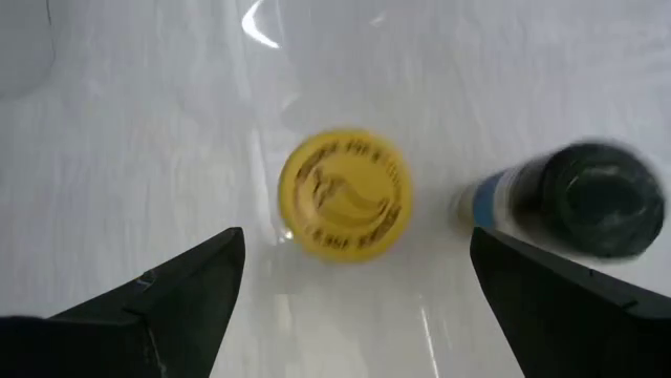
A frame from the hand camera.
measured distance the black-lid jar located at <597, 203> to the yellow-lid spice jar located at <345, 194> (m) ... 0.090
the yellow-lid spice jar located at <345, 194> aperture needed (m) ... 0.047
